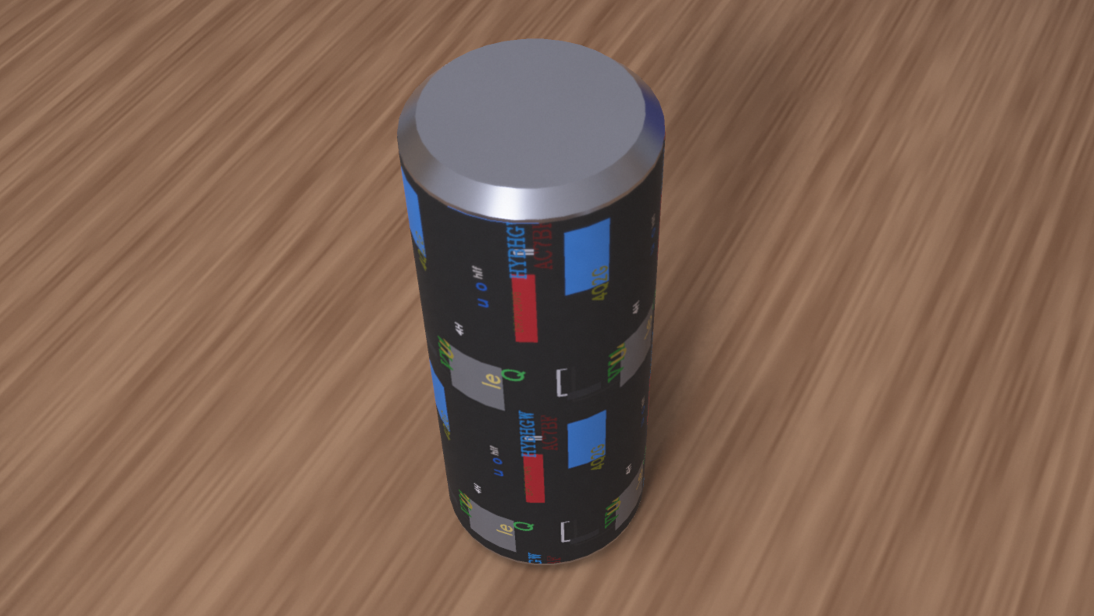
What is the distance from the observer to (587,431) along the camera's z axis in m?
0.289

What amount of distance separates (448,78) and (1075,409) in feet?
0.705

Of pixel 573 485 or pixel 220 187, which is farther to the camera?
pixel 220 187

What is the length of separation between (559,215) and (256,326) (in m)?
0.182

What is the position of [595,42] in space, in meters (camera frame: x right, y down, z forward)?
(0.018, -0.100, 0.480)

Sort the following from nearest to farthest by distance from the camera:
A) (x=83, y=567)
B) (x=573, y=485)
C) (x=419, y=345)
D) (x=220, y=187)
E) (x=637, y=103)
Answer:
(x=637, y=103) < (x=573, y=485) < (x=83, y=567) < (x=419, y=345) < (x=220, y=187)

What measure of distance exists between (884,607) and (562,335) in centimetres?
12.6

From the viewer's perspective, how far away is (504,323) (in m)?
0.258

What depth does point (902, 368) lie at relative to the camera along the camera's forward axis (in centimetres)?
37.4

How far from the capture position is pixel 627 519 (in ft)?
1.091

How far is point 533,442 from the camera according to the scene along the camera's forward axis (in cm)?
28.8

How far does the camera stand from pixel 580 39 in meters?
0.481

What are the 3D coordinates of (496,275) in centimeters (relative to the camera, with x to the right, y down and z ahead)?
(-1.0, -0.6, 24.7)

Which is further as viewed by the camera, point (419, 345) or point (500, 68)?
point (419, 345)

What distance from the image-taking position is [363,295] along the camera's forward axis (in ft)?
1.306

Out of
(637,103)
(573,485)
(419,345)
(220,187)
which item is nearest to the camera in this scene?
(637,103)

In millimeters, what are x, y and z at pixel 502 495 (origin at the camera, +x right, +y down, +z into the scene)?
(-11, 45, 308)

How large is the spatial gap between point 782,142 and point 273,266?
17.7cm

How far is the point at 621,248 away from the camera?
25.0cm

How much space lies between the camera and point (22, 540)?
0.343 meters

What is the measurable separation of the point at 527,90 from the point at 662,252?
0.162m

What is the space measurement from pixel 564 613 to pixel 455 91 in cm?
14.2
